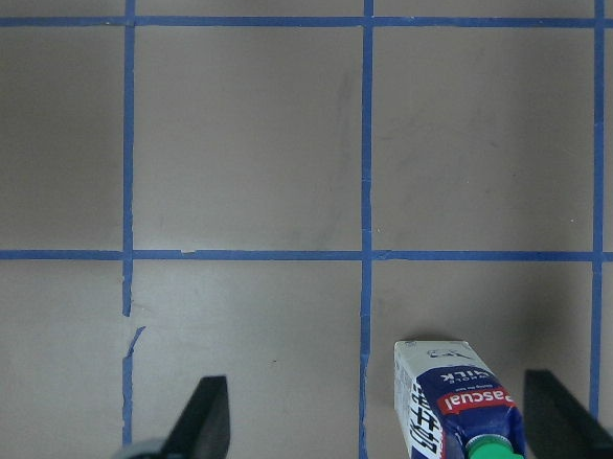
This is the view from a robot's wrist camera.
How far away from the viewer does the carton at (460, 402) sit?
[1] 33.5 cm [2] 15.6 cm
[1] 33.5 cm

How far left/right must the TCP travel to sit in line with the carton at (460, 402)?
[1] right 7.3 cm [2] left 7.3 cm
[1] right 7.3 cm

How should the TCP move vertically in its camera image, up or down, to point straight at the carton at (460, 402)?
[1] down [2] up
[1] down

